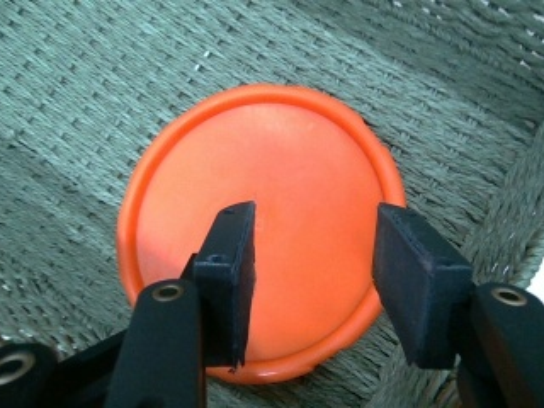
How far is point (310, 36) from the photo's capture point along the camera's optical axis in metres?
0.23

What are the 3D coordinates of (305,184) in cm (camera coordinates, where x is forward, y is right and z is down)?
(19.3, 1.7, -1.0)

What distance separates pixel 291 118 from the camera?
200 mm

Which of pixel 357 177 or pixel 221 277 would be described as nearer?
pixel 221 277

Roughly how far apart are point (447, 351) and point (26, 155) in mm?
251

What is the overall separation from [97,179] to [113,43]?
90 mm

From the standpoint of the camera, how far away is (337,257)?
0.606 ft

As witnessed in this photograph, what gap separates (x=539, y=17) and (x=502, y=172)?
77 millimetres

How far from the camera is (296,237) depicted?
0.621 ft

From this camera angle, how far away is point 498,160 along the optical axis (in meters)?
0.20

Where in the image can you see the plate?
(259, 221)

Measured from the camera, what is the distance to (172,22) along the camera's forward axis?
0.779 feet

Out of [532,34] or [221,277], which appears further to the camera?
[532,34]

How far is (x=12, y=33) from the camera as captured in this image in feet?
0.81

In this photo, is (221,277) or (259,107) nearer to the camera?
(221,277)

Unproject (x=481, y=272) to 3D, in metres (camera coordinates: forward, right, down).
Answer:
(0.158, 0.091, 0.030)

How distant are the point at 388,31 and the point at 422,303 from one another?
20.0 centimetres

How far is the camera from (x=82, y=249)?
0.21 meters
